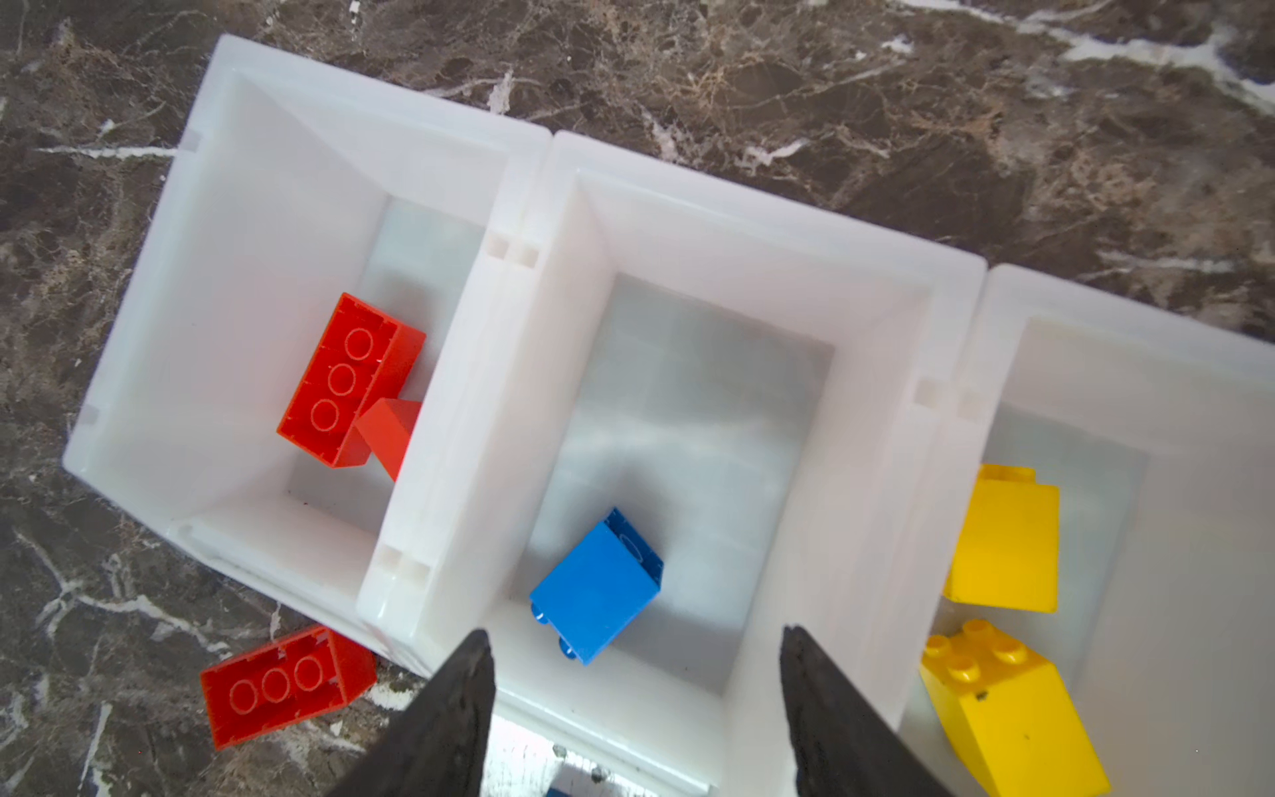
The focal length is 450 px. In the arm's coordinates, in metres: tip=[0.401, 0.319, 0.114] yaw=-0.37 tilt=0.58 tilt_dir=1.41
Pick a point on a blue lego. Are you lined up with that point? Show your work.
Blue lego: at (596, 586)
Spot straight below the gripper: (660, 557)
Offset right in the image ≈ -0.022 m
Offset up in the image ≈ -0.005 m
Image right, in the arm's axes = (cos(yaw), sin(yaw)) = (cos(-0.37), sin(-0.37)) = (0.932, -0.362)
Image up, in the arm's axes = (-sin(yaw), cos(yaw)) = (0.362, 0.932)
Move = offset right * image right + offset up * image up = -0.022 * (0.932, -0.362) + (-0.005) * (0.362, 0.932) = (-0.022, 0.003) m
New position = tip + move = (0.401, 0.319) + (-0.022, 0.003) = (0.379, 0.322) m
Length of the move = sqrt((-0.022)^2 + 0.003^2) = 0.022 m
Lined up (within 0.02 m)? 0.022 >= 0.02, so no
